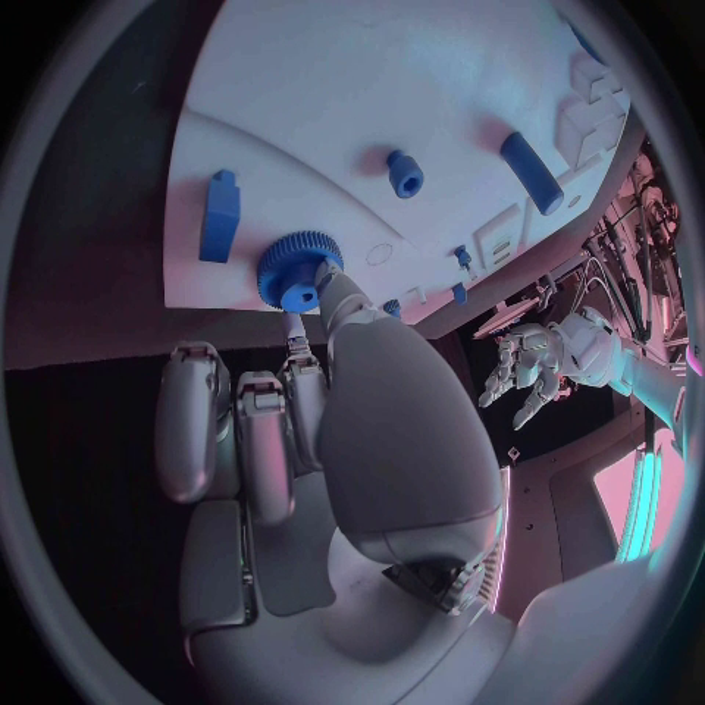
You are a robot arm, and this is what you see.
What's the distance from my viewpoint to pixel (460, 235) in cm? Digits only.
16.0
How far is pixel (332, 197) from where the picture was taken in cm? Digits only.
9.3
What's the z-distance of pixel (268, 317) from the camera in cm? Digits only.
18.6
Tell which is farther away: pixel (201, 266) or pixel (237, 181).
pixel (201, 266)
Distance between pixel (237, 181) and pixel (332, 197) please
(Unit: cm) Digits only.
4.9
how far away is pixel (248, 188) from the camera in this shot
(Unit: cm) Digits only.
7.1
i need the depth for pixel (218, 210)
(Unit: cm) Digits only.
5.3
